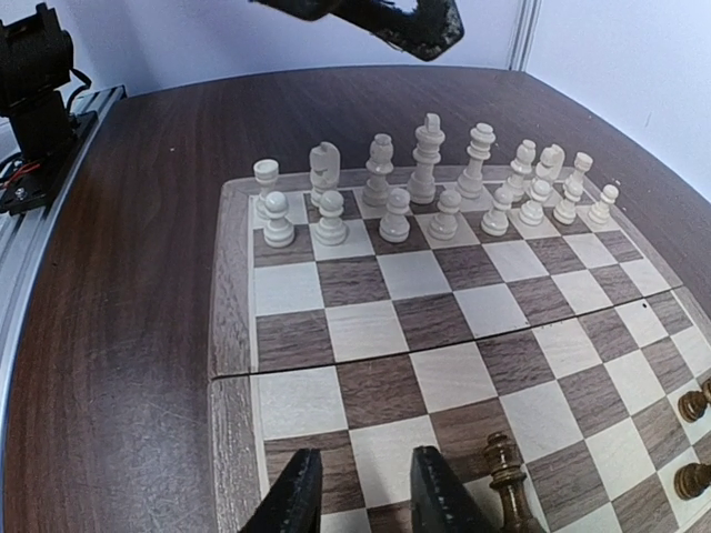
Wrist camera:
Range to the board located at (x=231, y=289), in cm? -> It's roughly 16.9cm from the lens.
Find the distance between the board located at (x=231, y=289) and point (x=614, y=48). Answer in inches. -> It's about 25.7in.
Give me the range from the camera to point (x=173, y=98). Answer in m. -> It's about 0.411m away.
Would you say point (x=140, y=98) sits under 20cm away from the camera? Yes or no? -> no
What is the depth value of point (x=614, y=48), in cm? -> 44.3cm.
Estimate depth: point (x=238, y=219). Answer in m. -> I'd estimate 0.205m.
